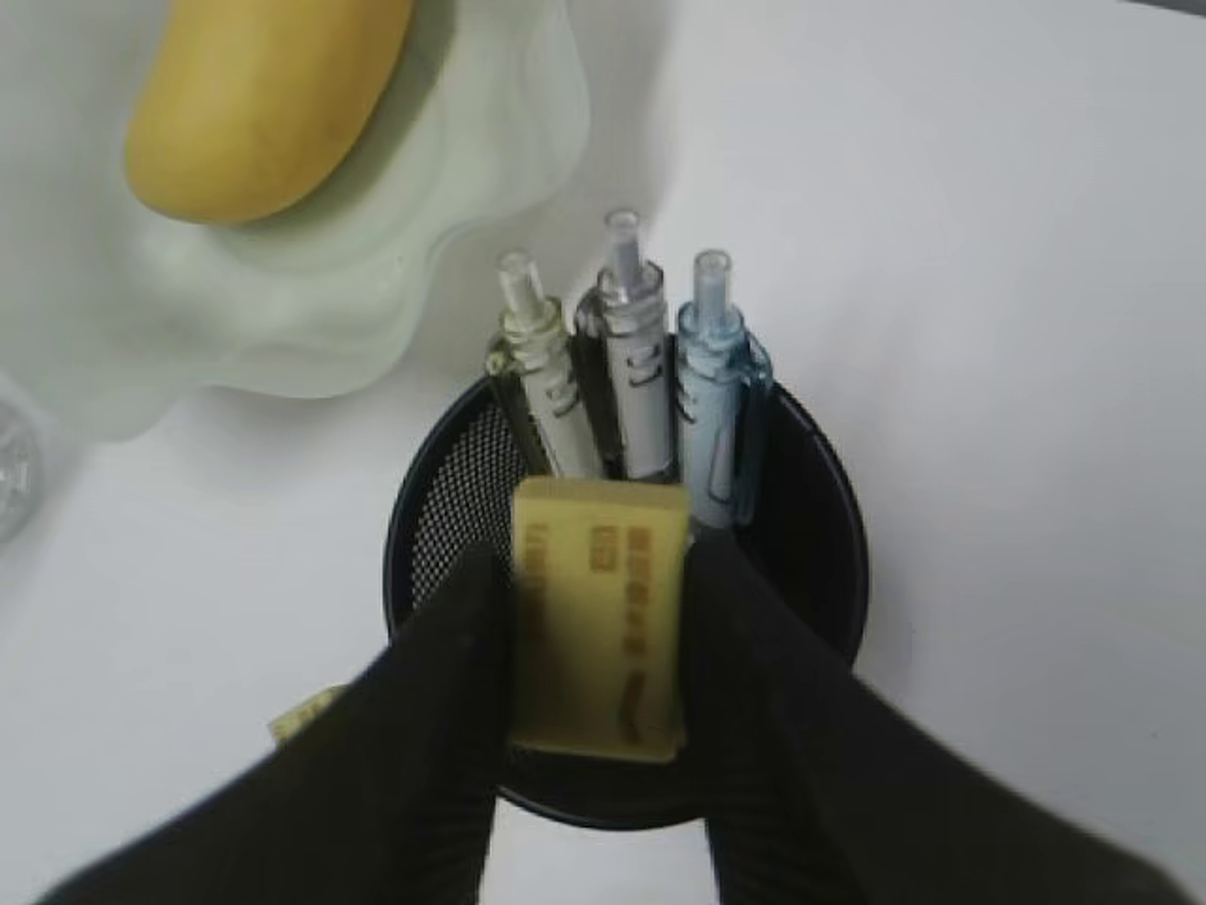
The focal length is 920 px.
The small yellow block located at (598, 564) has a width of 1.9 cm.
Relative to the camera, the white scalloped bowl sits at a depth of 28.9 cm.
